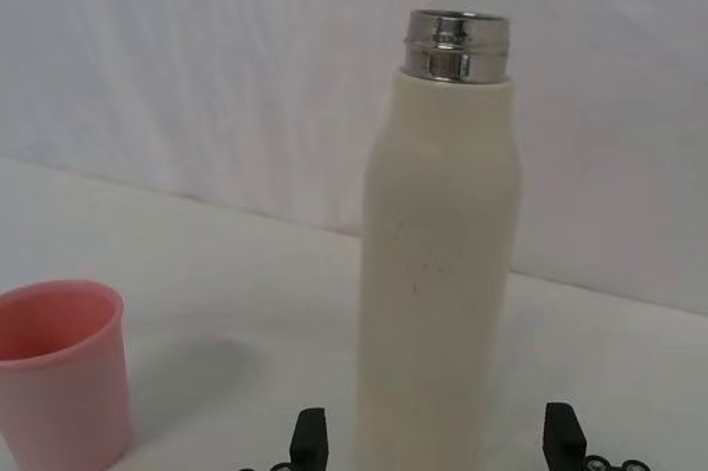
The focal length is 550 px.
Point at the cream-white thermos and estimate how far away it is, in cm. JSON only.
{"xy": [434, 295], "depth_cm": 22.3}
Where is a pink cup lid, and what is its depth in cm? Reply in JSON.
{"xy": [53, 378], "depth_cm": 23.6}
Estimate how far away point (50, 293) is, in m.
0.279
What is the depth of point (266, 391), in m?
0.340
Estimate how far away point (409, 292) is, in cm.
22.5
